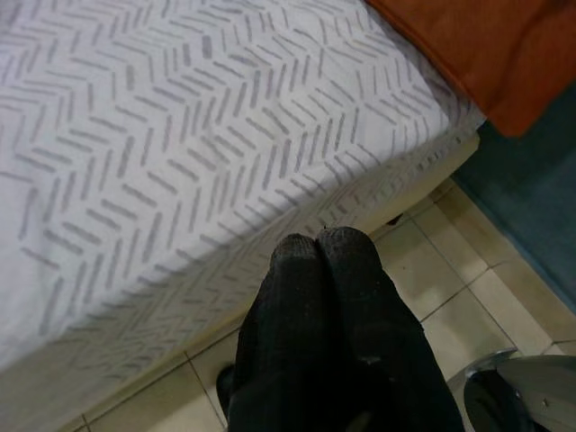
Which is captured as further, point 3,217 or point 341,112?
point 341,112

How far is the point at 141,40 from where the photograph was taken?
0.33 meters

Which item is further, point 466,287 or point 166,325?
point 466,287

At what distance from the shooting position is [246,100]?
0.32 metres

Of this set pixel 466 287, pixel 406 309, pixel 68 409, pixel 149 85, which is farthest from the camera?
pixel 466 287

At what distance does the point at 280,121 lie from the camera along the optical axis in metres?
0.32

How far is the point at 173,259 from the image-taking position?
0.28 metres

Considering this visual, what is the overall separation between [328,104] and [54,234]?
0.25 meters

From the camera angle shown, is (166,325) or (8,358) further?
(166,325)

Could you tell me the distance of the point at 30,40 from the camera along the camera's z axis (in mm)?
316

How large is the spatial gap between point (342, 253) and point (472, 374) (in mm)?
409

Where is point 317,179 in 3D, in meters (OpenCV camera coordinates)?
(0.023, -0.031, 0.320)

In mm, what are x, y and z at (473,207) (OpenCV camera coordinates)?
(401, -17, 793)

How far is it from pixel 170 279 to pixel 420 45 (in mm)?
323

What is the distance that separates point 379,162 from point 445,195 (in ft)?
1.82

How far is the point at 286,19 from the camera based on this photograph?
0.36 m

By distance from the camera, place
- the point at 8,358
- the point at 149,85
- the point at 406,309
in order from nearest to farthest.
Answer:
the point at 406,309, the point at 8,358, the point at 149,85

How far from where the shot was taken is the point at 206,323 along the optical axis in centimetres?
43.3

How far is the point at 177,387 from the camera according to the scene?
621mm

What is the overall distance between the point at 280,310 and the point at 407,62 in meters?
0.36

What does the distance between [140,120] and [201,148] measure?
5.5 cm

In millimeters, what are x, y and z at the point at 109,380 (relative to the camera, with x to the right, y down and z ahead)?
(-194, 177, 388)

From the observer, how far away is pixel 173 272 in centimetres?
28.7
